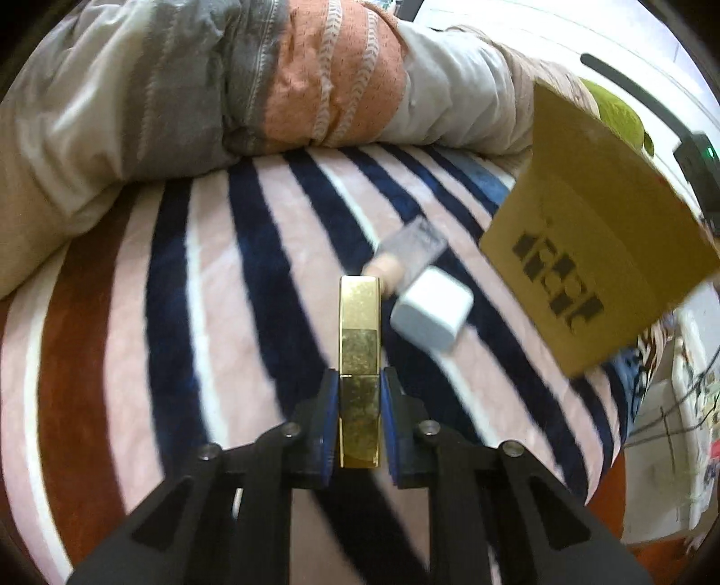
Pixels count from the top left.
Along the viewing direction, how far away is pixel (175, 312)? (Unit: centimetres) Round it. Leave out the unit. 14
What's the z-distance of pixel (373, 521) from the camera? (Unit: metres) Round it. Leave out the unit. 0.10
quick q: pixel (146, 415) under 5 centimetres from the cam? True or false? False.
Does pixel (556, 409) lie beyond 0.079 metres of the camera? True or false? True.
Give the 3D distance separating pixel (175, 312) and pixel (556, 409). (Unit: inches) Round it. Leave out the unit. 11
